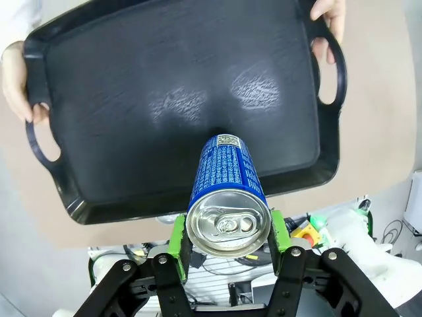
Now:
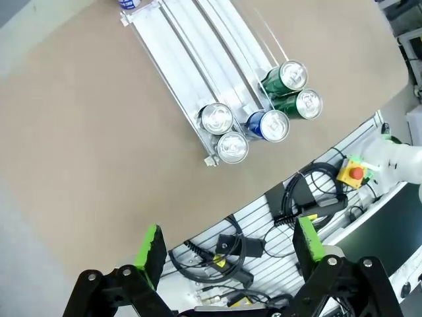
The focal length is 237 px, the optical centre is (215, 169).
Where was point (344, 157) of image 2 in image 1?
[307, 219]
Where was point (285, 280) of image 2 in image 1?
[216, 292]
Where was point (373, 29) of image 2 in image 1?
[395, 114]
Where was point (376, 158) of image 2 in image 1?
[337, 231]
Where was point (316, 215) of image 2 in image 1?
[256, 257]
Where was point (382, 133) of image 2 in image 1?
[359, 208]
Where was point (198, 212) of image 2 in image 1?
[143, 229]
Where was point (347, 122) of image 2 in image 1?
[312, 201]
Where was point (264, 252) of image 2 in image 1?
[202, 265]
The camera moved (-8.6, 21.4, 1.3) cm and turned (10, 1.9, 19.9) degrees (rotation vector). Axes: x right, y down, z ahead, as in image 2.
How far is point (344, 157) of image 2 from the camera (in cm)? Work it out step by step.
Same point in image 1: (307, 219)
Lens distortion: too large to triangulate
Depth by eye ≈ 71.9 cm
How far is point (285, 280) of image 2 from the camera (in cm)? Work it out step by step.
Same point in image 1: (216, 292)
Lens distortion: too large to triangulate
Depth by eye ≈ 77.4 cm
